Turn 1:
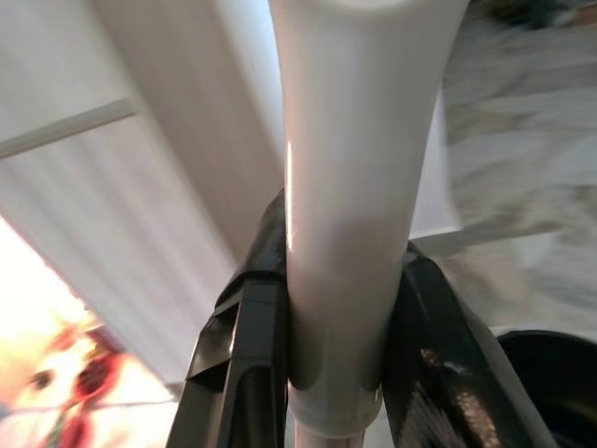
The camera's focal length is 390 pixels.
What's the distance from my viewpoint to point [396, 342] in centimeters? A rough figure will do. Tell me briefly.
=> Close to 7 cm.
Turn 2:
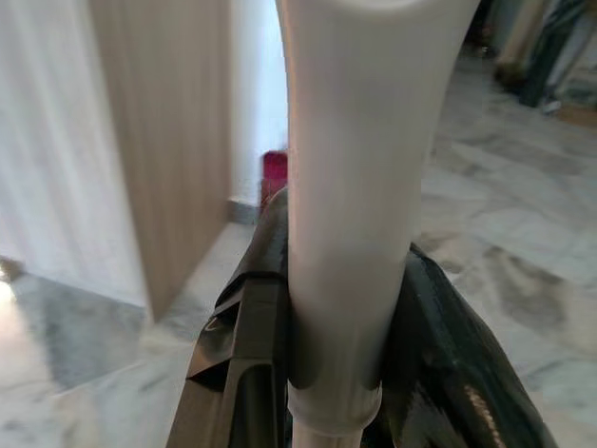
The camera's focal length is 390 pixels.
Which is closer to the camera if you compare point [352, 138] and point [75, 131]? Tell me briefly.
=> Looks like point [352, 138].
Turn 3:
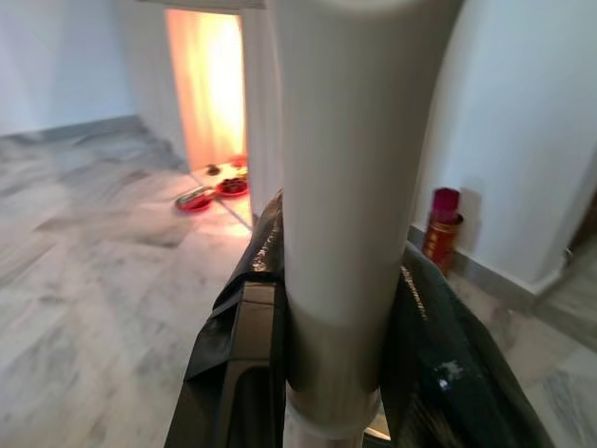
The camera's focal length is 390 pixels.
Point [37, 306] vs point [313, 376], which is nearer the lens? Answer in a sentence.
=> Pretty sure it's point [313, 376].
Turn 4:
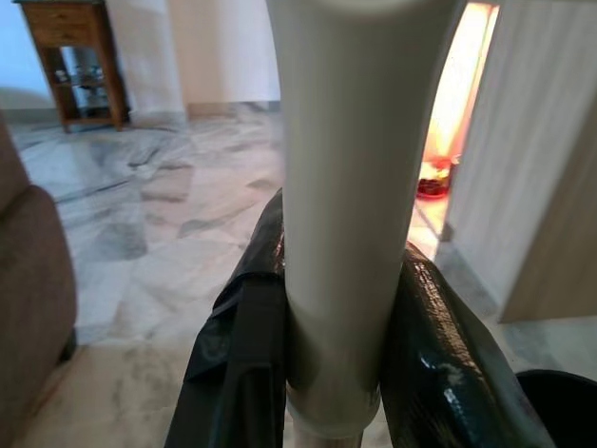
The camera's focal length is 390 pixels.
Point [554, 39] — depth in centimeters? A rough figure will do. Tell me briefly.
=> Roughly 83 cm from the viewpoint.
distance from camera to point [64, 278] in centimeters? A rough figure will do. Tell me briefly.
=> Estimated at 87 cm.
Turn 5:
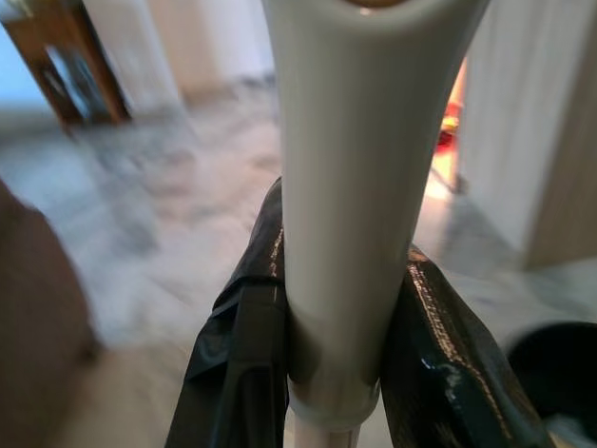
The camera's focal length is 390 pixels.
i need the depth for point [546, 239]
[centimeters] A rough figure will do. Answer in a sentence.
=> That's 94 cm.
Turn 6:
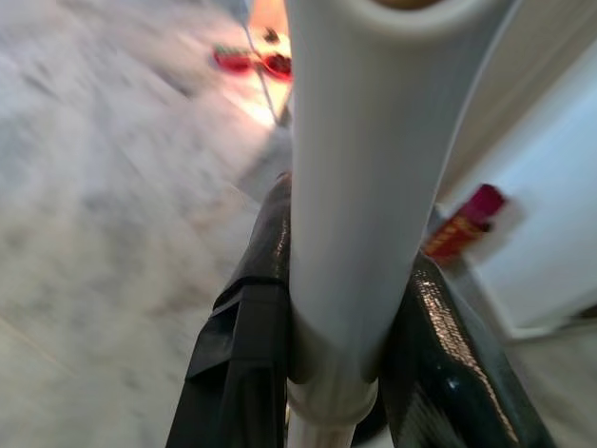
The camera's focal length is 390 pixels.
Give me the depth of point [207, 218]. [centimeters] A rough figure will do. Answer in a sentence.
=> Point [207, 218] sits about 96 cm away.
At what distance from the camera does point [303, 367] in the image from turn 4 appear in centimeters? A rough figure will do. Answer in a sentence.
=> I'd say 7 cm.
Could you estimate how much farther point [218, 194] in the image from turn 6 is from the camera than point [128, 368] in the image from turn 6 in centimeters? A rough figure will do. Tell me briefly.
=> Looks like 24 cm.
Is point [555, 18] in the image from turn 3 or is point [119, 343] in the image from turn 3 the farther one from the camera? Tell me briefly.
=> point [119, 343] in the image from turn 3
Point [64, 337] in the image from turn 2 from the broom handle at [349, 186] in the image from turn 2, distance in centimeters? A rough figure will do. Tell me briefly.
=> approx 97 cm
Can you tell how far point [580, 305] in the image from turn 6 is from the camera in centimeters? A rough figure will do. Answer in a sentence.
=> It's 90 cm away.
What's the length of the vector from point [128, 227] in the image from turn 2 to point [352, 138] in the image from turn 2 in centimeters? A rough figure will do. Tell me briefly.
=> 74 cm or so.
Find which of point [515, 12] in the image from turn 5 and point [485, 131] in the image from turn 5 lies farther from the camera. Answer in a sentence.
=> That would be point [485, 131] in the image from turn 5.
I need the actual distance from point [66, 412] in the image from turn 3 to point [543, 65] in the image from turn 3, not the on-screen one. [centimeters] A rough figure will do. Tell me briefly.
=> Straight line: 139 cm.
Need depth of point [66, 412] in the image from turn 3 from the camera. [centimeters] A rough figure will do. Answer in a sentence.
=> I'd say 88 cm.
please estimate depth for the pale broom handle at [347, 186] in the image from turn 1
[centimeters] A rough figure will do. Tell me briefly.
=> Approximately 6 cm.
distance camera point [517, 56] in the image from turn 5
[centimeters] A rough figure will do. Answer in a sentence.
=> I'd estimate 85 cm.
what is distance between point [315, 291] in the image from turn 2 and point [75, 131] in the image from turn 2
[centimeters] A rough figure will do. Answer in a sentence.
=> That's roughly 69 cm.
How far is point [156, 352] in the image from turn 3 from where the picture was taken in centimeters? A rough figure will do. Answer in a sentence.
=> Its depth is about 100 cm.
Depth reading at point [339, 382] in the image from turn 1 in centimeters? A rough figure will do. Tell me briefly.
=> About 8 cm.
